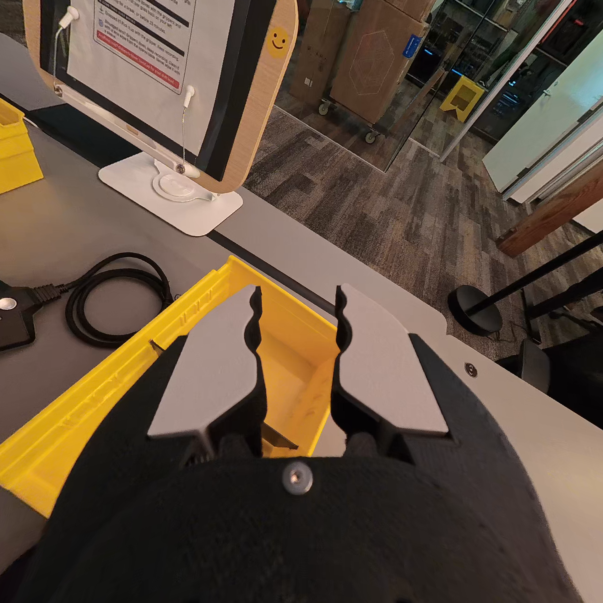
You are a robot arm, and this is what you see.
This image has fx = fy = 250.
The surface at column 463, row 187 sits 304.0 centimeters from the camera.
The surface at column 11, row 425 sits 26.4 centimeters from the camera.
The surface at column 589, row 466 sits 53.6 centimeters from the camera.
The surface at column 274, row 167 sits 194.5 centimeters from the camera.
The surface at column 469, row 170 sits 342.1 centimeters from the camera.
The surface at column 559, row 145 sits 278.5 centimeters from the camera.
